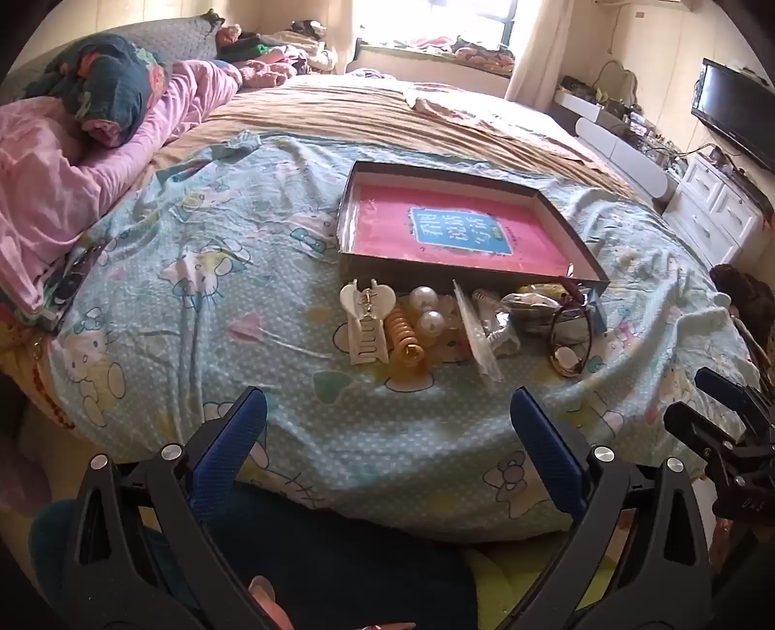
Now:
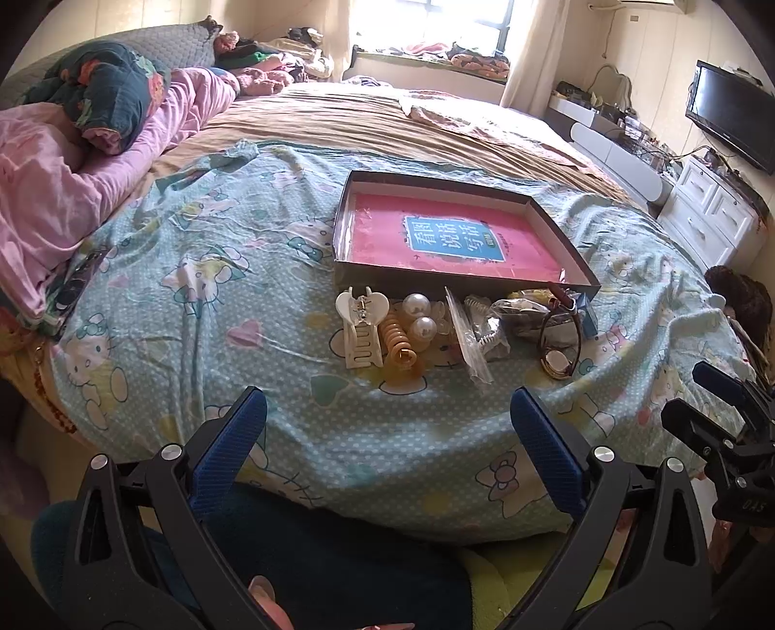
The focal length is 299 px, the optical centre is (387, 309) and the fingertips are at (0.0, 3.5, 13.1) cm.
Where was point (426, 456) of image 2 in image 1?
[434, 456]
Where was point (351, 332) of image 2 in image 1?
[356, 326]
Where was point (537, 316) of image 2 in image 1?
[547, 312]
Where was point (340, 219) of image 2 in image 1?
[344, 210]
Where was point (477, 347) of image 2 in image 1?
[486, 343]
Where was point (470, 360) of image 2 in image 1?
[479, 356]
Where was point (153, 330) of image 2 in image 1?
[152, 324]
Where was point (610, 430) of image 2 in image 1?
[619, 429]
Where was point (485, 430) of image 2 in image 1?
[494, 429]
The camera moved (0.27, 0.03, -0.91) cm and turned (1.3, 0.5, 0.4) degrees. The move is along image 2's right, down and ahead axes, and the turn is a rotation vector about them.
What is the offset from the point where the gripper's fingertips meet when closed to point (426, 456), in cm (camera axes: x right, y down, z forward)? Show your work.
Match in image 1: (434, 456)
Lens distortion: small
Corrected for the turn = (434, 456) rotated by (-1.3, -0.5, -0.4) degrees = (433, 464)
Parallax in y = 464 - 456 = 8 px, too small to triangulate
Depth by eye ~ 17.9 cm
Right of the camera ~ 2.6 cm
Down from the camera ~ 9.7 cm
Offset = (right, down, depth) - fingertips = (2.6, 9.7, 17.9) - (0.0, 3.5, 13.1) = (2.6, 6.2, 4.8) cm
If I closed now, would that point be between the fingertips? no
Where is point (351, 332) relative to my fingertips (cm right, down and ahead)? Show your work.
Match in image 1: (356, 326)
Lens distortion: small
Corrected for the turn = (356, 326) rotated by (-1.3, -0.5, -0.4) degrees = (353, 333)
Parallax in x = 353 - 351 = 2 px, too small to triangulate
Depth by eye ~ 22.5 cm
Right of the camera = (x - centre x) * depth / focal length = (351 - 387) * 22.5 / 299 = -2.7 cm
Down from the camera = (y - centre y) * depth / focal length = (332 - 309) * 22.5 / 299 = 1.7 cm
Offset = (right, down, depth) - fingertips = (-2.7, 1.7, 22.5) - (0.0, 3.5, 13.1) = (-2.7, -1.8, 9.4) cm
If I closed now, would that point be between the fingertips? no
